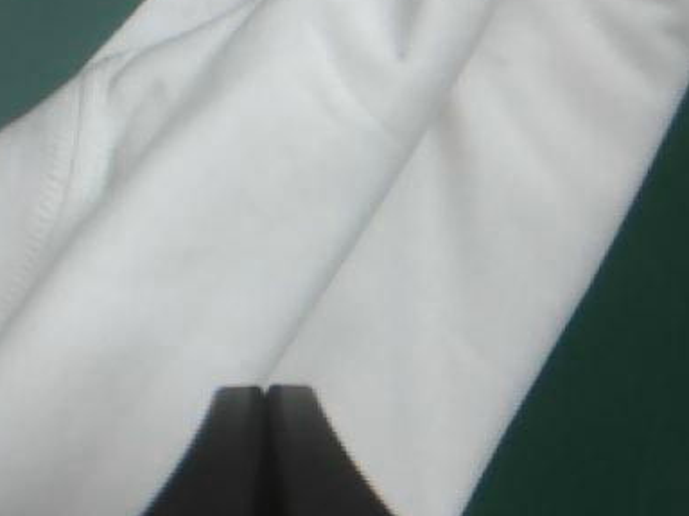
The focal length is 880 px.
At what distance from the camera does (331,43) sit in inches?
8.50

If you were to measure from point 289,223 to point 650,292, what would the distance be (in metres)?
0.140

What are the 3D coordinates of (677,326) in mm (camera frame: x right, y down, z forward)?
(106, 22, 299)

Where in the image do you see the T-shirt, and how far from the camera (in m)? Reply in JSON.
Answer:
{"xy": [235, 189], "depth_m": 0.204}

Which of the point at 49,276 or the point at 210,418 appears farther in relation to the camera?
the point at 49,276

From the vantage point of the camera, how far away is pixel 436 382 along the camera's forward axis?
0.240 meters

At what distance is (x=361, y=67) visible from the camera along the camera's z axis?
0.714 feet

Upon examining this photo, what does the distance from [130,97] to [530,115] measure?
0.123 metres

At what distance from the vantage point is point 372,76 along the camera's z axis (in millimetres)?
218

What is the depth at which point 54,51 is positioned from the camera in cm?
20.7

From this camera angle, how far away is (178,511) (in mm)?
84

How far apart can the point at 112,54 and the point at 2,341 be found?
0.075 metres

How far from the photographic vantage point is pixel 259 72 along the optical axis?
0.209m

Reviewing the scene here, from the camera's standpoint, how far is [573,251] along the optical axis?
0.269 meters

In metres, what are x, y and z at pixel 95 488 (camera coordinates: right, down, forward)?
(-0.051, 0.047, 0.181)

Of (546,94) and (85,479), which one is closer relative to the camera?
(85,479)

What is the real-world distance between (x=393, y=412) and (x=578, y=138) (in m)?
0.104

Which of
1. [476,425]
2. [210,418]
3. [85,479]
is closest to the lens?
[210,418]
